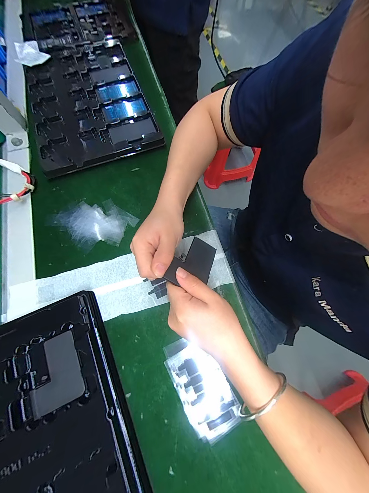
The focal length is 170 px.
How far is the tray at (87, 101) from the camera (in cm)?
35.6
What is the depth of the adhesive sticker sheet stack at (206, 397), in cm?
22.5
